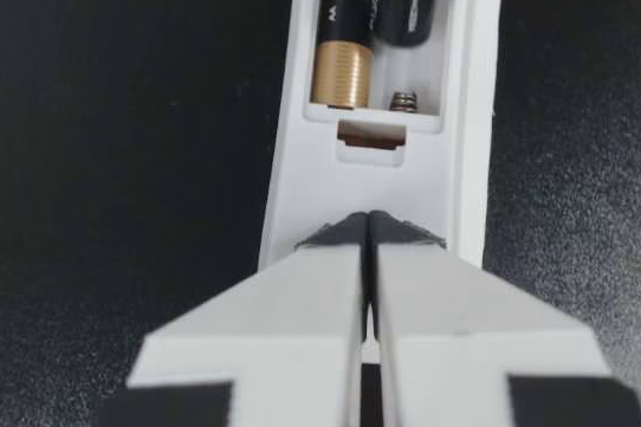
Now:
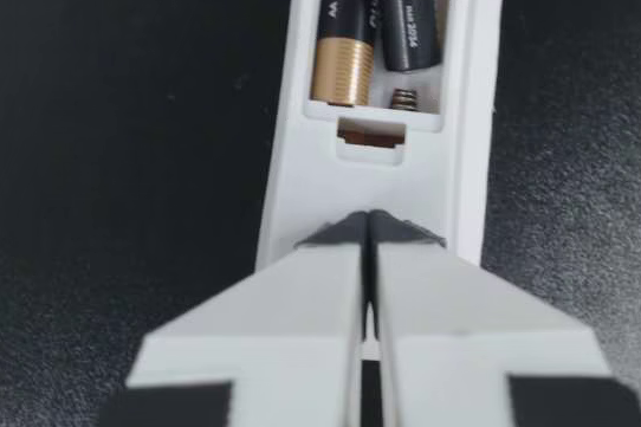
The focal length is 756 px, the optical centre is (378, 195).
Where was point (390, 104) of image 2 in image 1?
[390, 106]
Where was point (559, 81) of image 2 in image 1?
[559, 84]
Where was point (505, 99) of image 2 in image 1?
[505, 103]
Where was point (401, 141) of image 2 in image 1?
[401, 143]
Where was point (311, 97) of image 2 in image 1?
[312, 100]
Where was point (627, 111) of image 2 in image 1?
[627, 114]
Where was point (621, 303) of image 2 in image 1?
[624, 306]
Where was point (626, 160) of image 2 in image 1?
[626, 162]
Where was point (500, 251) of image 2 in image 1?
[502, 254]
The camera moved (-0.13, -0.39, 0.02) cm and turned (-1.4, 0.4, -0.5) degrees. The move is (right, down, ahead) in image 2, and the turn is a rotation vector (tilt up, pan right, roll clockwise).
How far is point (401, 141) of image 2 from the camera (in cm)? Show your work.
Same point in image 1: (401, 143)
Lens distortion: small
With the camera's turn undone = (401, 143) rotated by (1.4, -0.4, 0.5) degrees = (396, 125)
Disparity in y = 125 − 141 = -16 px
Pixels from centre = 125 − 195 = -70 px
Depth = (focal length × move down − pixels from centre × move ahead) ÷ disparity = (756 × (-0.39) − (-70) × 0.02) ÷ (-16) = (-294.84 − (-1.4)) ÷ (-16) = -293.44 ÷ (-16) = 18.3 cm
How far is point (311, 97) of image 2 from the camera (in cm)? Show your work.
Same point in image 1: (312, 100)
Lens distortion: small
With the camera's turn undone = (312, 100) rotated by (1.4, -0.4, 0.5) degrees = (307, 81)
Disparity in y = 81 − 97 = -16 px
Pixels from centre = 81 − 195 = -114 px
Depth = (focal length × move down − pixels from centre × move ahead) ÷ disparity = (756 × (-0.39) − (-114) × 0.02) ÷ (-16) = (-294.84 − (-2.28)) ÷ (-16) = -292.56 ÷ (-16) = 18.3 cm
